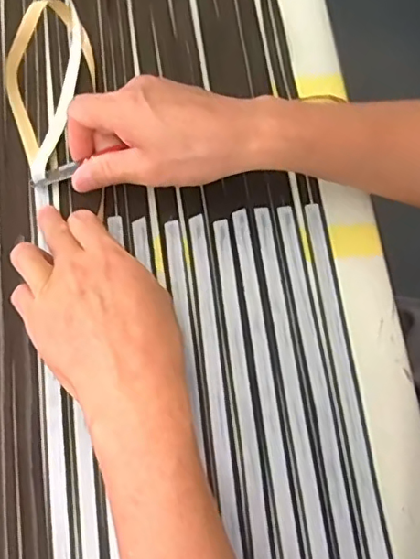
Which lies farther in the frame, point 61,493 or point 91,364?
point 61,493

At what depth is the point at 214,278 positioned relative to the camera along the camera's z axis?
1.238ft

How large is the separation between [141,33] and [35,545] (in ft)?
1.226

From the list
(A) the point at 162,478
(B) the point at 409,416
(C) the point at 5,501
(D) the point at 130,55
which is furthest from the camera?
(D) the point at 130,55

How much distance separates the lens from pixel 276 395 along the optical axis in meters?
0.365

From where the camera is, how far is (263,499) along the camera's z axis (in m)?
0.349

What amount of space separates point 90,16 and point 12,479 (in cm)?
34.7

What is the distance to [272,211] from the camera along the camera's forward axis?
39.6 cm

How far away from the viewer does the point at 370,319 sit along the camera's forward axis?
386 millimetres

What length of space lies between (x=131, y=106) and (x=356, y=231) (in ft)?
0.598

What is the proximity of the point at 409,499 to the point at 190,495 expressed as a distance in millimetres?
167

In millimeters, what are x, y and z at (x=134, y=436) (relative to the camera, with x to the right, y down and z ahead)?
(-36, 74, 260)

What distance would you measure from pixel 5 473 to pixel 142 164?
21.2 centimetres

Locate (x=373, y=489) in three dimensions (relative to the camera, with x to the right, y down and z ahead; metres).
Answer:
(0.097, 0.127, 0.356)

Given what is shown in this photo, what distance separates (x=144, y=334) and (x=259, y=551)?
0.519ft

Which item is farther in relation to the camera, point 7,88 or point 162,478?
point 7,88

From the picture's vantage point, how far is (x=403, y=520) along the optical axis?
353 mm

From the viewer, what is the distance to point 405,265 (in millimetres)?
608

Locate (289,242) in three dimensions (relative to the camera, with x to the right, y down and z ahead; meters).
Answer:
(0.054, -0.026, 0.395)

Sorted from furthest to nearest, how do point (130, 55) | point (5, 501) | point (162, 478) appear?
point (130, 55)
point (5, 501)
point (162, 478)

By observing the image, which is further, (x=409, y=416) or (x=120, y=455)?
(x=409, y=416)

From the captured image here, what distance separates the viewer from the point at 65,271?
0.304 m

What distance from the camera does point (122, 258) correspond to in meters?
0.305
